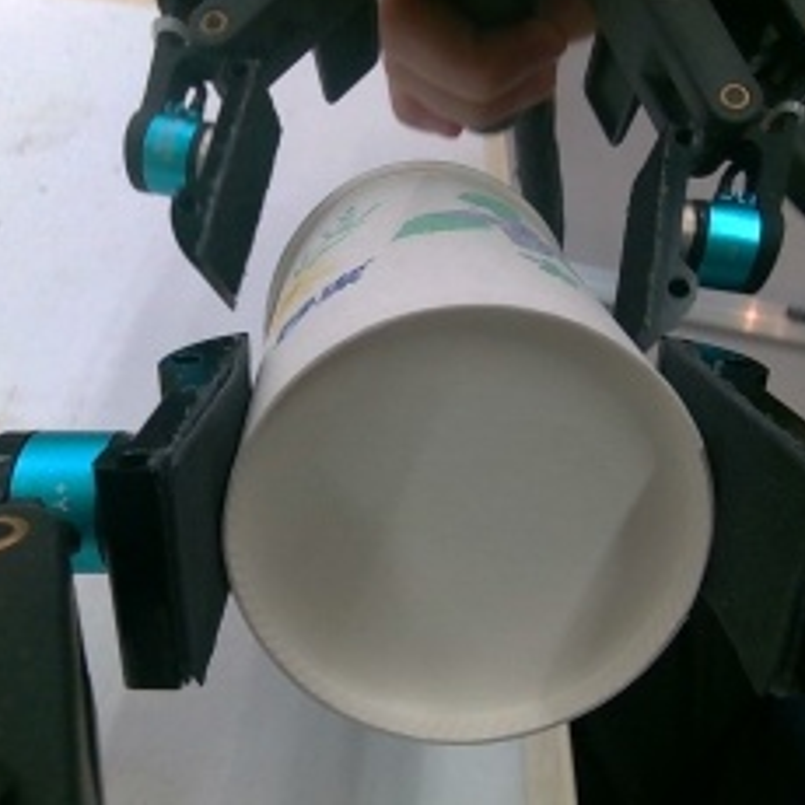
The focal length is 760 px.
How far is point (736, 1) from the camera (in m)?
0.140
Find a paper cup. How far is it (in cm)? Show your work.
Pixel: (470, 502)
Edges: (247, 619), (618, 332)
Span in the image = √((618 - 247)² + (619 - 332)²) = 469 px
Actual span ≈ 5.2 cm
Distance from the camera = focal length · actual span / span in the image = 760 · 5.2 / 469 = 8.4 cm
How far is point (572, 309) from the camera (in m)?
0.081
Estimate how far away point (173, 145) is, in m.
0.137
